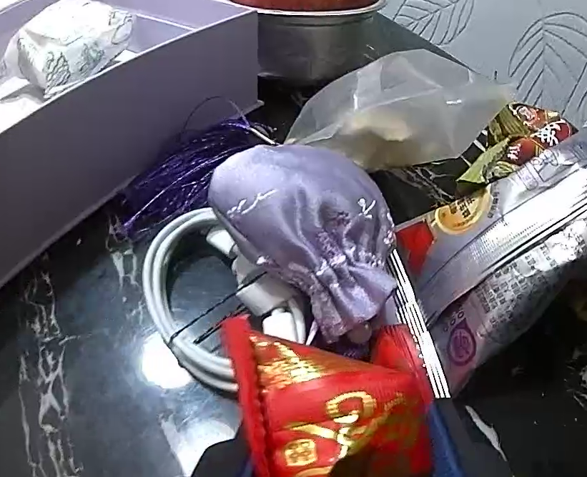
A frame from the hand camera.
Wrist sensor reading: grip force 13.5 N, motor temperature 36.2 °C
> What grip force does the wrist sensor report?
The reported grip force is 13.5 N.
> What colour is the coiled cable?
White
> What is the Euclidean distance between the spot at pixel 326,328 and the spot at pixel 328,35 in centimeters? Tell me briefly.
Around 16.3 centimetres.
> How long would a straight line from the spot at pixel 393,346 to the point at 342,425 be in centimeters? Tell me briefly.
Roughly 3.9 centimetres in a straight line.
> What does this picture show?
A cluttered dark marbled surface holds a small drawstring pouch, a coiled white cable, a purple tassel, shiny wrappers, a clear plastic bag and an open box, with a red and gold packet in the foreground.
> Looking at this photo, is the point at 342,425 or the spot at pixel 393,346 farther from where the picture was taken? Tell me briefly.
The spot at pixel 393,346, it's more distant.
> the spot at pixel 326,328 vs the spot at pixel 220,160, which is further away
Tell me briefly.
The farther one is the spot at pixel 220,160.
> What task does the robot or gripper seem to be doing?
Handling a red and gold packet
